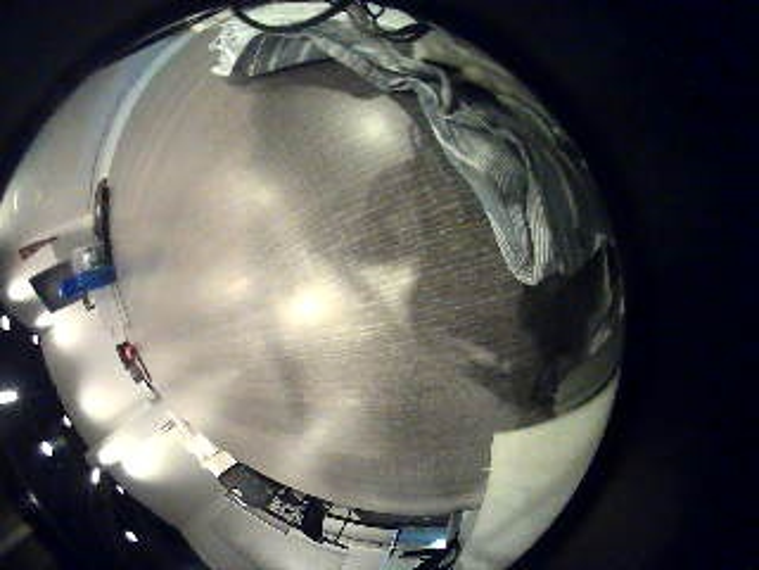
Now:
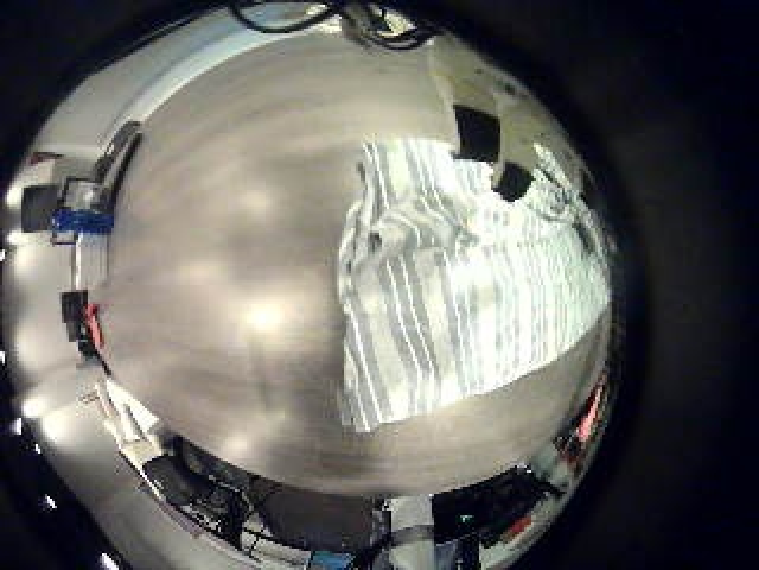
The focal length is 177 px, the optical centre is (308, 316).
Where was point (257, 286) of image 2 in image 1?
[188, 270]
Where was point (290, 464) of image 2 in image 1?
[322, 485]
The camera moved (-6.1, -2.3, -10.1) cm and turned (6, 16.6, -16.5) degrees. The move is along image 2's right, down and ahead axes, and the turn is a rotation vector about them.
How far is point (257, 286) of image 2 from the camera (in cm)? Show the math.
Same point in image 1: (188, 270)
Lens distortion: too large to triangulate
Depth by eye ≈ 20.4 cm
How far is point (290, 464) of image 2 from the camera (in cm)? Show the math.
Same point in image 1: (322, 485)
Lens distortion: too large to triangulate
Depth by eye ≈ 23.6 cm
